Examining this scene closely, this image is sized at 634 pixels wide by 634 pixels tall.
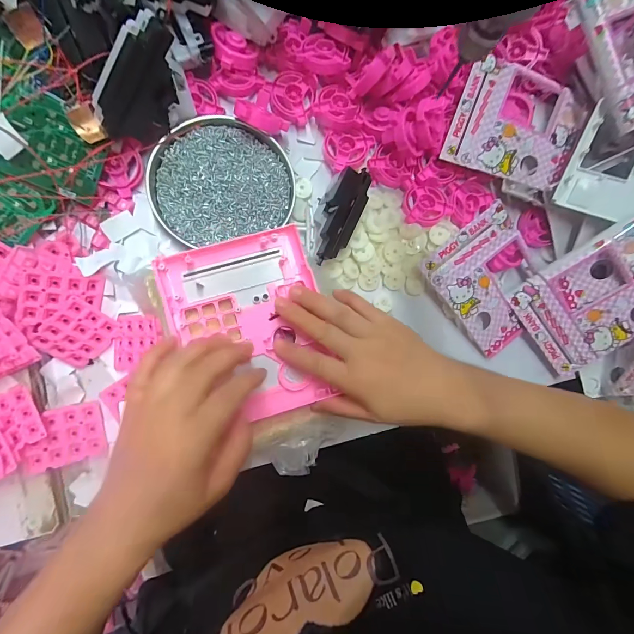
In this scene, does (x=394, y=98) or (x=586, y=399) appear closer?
(x=586, y=399)

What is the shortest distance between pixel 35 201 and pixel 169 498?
0.273m

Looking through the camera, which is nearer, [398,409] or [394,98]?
[398,409]

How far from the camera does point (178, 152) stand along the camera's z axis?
33.0 centimetres

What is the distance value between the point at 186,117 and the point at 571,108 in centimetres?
41.0

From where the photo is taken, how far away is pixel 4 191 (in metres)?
0.278

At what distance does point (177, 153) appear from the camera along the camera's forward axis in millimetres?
330

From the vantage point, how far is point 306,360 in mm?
295

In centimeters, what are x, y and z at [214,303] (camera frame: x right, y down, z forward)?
(-9.4, -1.3, 30.6)

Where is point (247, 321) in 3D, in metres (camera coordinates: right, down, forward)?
(-0.066, 0.004, 0.314)

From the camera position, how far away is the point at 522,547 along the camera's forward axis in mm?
805

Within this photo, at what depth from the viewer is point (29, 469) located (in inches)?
11.40

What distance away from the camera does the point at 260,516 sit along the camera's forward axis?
1.296 ft

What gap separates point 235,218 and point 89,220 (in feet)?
0.445

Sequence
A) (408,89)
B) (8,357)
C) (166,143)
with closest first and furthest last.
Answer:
(8,357) < (166,143) < (408,89)

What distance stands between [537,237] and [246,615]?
0.454 metres

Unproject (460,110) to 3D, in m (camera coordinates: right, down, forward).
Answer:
(0.152, -0.219, 0.356)

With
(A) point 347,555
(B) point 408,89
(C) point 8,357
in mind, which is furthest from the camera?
(B) point 408,89

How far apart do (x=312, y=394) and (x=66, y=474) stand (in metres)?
0.243

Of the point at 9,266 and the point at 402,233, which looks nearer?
the point at 9,266

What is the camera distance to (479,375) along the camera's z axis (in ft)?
0.922

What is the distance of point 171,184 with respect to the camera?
332 mm

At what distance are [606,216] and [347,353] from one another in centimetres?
30.9
